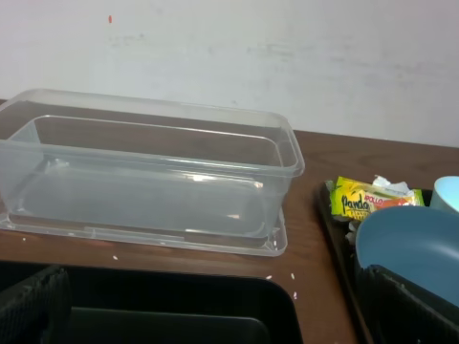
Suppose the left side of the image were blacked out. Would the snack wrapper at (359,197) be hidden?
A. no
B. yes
A. no
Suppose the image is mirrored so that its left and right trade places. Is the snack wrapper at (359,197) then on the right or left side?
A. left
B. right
A. left
